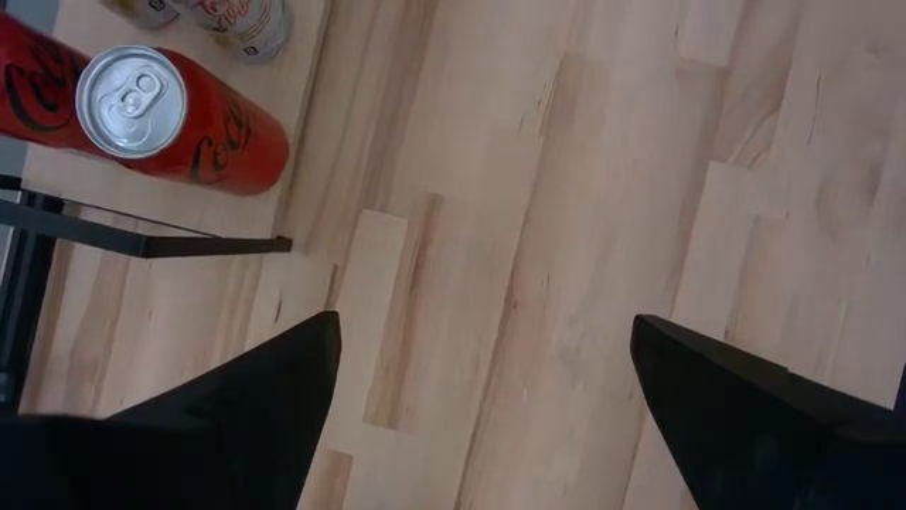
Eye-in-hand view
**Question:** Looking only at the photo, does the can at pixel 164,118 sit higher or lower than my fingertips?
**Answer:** Higher.

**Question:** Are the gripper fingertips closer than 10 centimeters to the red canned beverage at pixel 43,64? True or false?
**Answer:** False.

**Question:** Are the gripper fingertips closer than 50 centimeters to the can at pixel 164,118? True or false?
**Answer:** True.

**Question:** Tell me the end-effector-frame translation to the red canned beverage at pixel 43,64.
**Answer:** Left by 23.2 centimeters, up by 7.0 centimeters and forward by 16.8 centimeters.

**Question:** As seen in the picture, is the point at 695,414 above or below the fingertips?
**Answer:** Below.

